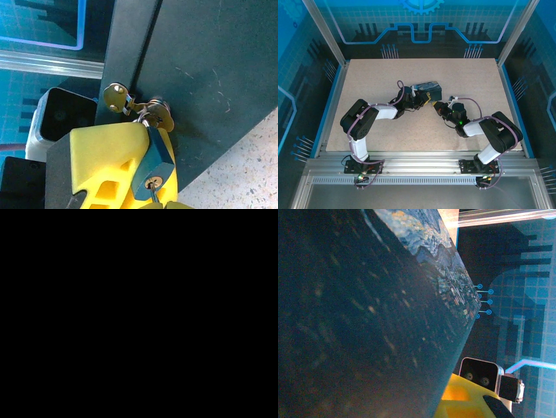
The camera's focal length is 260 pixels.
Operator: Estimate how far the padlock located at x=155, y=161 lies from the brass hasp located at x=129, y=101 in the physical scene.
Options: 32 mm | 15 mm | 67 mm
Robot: 32 mm
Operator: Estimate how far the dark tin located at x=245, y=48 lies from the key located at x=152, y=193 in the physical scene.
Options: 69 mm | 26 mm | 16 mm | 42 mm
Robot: 69 mm
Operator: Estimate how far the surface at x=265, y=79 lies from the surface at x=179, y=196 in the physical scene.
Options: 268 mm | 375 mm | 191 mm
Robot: 268 mm
